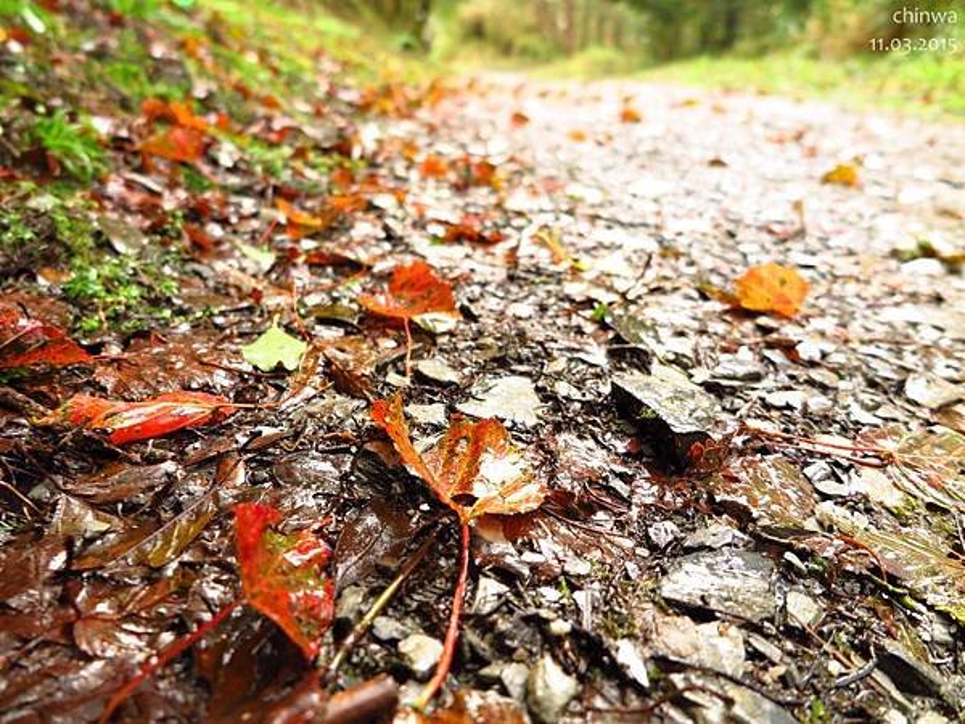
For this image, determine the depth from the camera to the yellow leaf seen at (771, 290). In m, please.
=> Approximately 0.380 meters.
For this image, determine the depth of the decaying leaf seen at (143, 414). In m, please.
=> Approximately 0.248 meters.
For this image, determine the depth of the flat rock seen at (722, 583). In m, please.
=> Approximately 0.223 meters.
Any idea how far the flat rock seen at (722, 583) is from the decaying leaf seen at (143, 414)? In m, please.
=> That's roughly 0.208 meters.
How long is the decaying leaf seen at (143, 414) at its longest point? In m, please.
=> I'd put the decaying leaf seen at (143, 414) at 0.068 meters.
